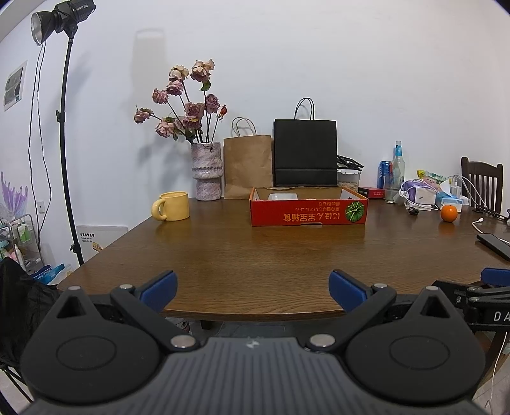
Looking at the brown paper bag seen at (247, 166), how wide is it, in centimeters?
My estimate is 20.6 cm.
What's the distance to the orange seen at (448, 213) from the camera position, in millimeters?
It's 580 mm away.
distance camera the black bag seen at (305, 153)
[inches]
The depth is 35.6 in.
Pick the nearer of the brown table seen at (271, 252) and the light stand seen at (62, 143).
Going with the brown table.
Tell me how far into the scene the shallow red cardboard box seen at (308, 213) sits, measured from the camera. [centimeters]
Depth: 61.6 cm.
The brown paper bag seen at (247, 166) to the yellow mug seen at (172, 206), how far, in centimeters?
Straight line: 39.7 cm.
